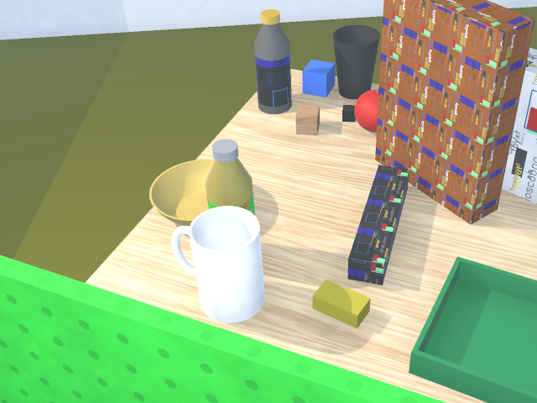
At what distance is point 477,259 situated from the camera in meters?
0.903

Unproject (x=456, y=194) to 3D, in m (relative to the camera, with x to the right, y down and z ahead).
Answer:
(0.254, -0.010, 0.955)

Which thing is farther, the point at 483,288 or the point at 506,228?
the point at 506,228

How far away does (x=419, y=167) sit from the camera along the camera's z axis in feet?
3.271

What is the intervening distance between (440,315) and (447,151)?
230 millimetres

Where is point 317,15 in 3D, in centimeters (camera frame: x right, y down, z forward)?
(23.8, -90.2, 342.4)

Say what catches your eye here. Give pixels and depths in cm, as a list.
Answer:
- block (341, 303): 82.6 cm
- mug (228, 270): 78.7 cm

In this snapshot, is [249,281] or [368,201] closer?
[249,281]

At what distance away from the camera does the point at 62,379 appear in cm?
71.4

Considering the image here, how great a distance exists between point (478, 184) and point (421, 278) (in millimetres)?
146

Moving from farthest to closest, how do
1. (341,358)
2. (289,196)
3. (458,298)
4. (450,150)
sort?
(289,196) > (450,150) > (458,298) > (341,358)

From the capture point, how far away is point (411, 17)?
890 millimetres

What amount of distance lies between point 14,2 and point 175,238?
2.889 meters

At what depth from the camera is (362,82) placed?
3.935ft

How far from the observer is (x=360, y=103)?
1113mm

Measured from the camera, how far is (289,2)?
3377 mm

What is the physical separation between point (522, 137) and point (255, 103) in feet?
1.538

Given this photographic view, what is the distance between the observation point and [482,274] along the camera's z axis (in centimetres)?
85.0
